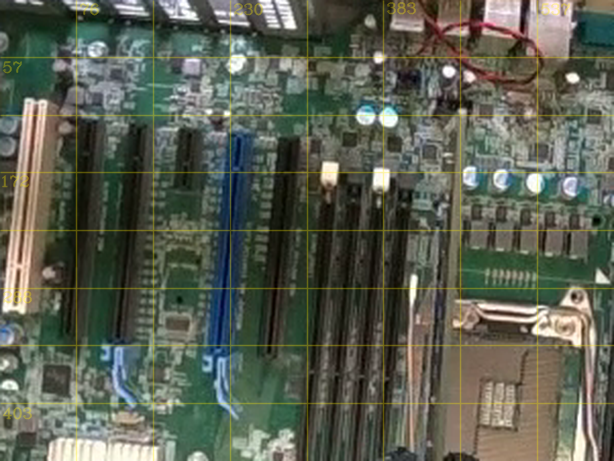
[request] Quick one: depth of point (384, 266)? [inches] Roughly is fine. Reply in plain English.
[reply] Looks like 13 inches.
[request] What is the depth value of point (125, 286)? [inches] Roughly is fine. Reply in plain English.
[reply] That's 13 inches.
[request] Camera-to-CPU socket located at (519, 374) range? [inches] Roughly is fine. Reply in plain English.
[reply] About 13 inches.
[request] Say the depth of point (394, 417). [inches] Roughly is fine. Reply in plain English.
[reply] Maybe 13 inches.
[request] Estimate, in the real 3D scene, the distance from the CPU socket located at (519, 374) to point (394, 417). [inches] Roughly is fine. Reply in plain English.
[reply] approx 2 inches
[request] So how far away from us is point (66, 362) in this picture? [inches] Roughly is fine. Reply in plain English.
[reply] It's about 13 inches away.
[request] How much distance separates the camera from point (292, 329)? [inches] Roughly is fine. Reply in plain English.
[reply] I'd say 13 inches.
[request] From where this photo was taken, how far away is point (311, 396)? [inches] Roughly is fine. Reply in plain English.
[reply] It's 13 inches away.
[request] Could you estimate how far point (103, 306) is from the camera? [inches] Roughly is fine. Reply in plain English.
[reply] Point (103, 306) sits about 13 inches away.
